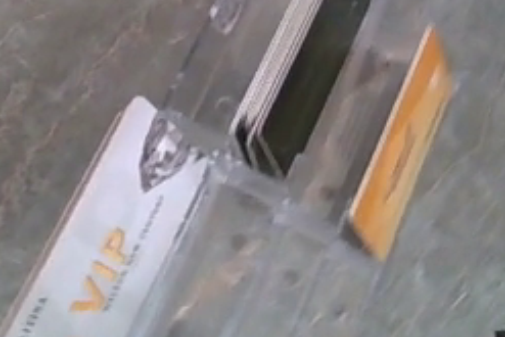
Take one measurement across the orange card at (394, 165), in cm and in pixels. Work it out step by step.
Physical size ~ 8.8 cm
Opposite edges: (363, 244), (442, 46)
Size in pixels = sqrt((442 - 363)**2 + (244 - 46)**2) = 213 px
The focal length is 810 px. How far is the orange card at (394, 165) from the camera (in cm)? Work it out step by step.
Depth = focal length * physical size / size in pixels = 810 * 8.8 / 213 = 33.5 cm
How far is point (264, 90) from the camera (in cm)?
25.2
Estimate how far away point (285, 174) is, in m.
0.280
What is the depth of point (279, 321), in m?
0.324
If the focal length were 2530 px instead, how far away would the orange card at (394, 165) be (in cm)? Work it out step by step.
Depth = focal length * physical size / size in pixels = 2530 * 8.8 / 213 = 104.5 cm
